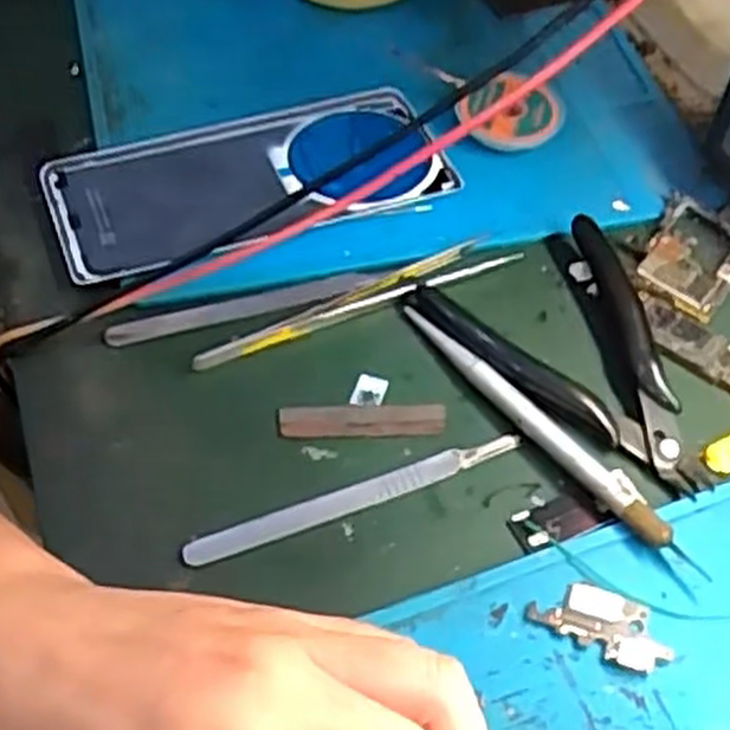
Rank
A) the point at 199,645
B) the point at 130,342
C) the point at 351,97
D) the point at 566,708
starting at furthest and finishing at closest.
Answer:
1. the point at 351,97
2. the point at 130,342
3. the point at 566,708
4. the point at 199,645

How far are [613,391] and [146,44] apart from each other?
0.281 meters

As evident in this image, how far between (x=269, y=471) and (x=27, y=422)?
0.290ft

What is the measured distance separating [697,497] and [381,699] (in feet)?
0.481

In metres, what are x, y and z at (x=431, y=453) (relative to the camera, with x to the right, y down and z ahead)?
(0.023, 0.031, 0.322)

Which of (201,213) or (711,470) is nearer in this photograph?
(711,470)

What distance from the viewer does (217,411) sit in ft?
1.093

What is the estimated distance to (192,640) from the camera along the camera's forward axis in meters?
0.218

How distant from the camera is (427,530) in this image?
0.303 metres

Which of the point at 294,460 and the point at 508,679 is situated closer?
the point at 508,679

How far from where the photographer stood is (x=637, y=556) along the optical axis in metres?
0.296

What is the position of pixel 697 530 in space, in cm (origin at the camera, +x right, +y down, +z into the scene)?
(10.8, 5.4, 30.2)

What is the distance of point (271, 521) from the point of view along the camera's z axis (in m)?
0.300

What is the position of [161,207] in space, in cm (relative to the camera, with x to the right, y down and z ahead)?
(-8.2, -6.1, 38.9)

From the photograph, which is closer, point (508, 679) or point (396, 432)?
point (508, 679)

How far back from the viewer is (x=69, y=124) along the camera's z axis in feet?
1.465

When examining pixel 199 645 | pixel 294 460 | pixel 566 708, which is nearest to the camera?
pixel 199 645

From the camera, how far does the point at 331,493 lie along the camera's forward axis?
31.0 centimetres

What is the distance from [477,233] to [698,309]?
9.1 centimetres

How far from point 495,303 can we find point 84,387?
0.517 feet

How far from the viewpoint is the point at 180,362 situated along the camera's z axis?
0.347 m

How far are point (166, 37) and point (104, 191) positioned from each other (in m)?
0.113

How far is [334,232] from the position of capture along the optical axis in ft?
1.270
